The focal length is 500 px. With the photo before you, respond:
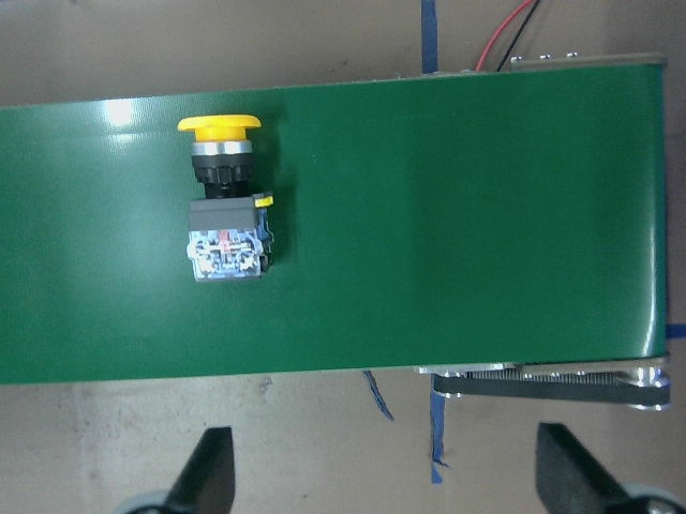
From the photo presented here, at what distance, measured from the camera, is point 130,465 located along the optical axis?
1.166ft

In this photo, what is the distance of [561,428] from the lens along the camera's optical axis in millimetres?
138

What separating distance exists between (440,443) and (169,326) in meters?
0.199

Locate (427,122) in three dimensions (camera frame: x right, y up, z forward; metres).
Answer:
(0.042, 0.070, 0.258)

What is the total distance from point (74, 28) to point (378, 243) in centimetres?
25.4

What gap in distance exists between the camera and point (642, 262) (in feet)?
0.849

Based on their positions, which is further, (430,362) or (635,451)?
(635,451)

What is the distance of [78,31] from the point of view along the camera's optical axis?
0.330 meters

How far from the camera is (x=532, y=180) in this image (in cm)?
25.8

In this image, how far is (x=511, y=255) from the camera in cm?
26.2

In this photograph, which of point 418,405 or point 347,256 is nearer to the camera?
point 347,256

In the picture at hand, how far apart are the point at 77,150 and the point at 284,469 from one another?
0.245 m

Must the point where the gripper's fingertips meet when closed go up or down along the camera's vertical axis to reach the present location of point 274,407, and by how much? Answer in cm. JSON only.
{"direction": "down", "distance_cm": 4.7}

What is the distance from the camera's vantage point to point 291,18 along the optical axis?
323mm

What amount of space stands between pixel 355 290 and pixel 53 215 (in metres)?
0.169

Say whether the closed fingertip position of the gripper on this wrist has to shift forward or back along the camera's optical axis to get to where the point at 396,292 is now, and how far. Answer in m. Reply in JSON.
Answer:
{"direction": "forward", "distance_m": 0.106}

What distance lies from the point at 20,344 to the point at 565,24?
0.378 m

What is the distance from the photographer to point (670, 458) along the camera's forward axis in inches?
13.33

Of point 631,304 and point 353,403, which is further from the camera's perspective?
point 353,403

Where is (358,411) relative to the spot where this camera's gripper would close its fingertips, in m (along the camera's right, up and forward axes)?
(-0.003, -0.049, 0.185)

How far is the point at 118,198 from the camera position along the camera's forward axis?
0.880ft

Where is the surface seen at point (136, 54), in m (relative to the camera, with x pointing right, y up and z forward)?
(-0.138, 0.135, 0.330)

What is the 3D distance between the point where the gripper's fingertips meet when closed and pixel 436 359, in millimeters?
113

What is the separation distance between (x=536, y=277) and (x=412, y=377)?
12.0cm

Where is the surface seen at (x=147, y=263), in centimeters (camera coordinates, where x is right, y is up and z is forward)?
(-10.7, -0.4, 27.0)
